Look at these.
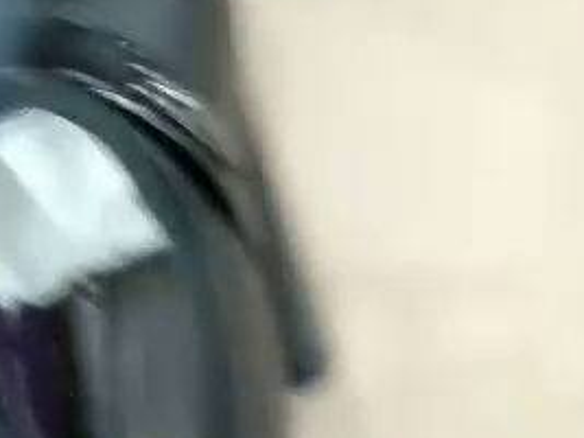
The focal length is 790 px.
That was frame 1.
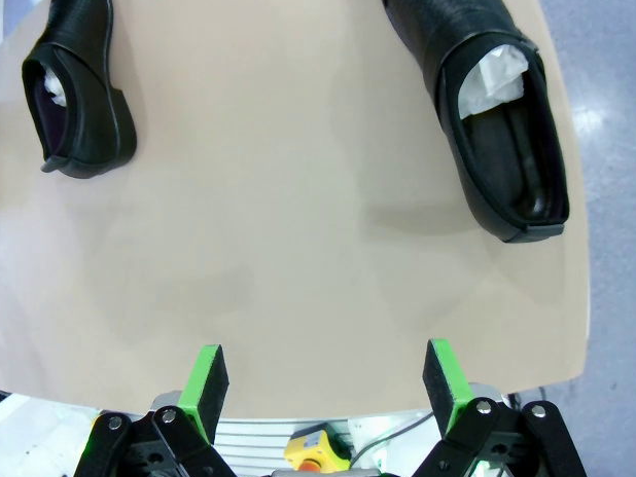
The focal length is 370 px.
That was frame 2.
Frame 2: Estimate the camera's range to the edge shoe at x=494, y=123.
Roughly 232 millimeters from the viewpoint.
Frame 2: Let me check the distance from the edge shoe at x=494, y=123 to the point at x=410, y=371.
Around 236 millimeters, point to point.
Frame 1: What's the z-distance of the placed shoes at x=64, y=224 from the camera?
Looks like 184 millimeters.
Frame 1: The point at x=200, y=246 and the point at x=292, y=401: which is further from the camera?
The point at x=292, y=401 is deeper.
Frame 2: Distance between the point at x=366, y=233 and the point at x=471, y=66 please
Around 169 millimeters, point to point.
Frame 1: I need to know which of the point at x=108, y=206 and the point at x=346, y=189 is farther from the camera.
It would be the point at x=346, y=189.
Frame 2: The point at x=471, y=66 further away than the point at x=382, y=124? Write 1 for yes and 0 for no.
0
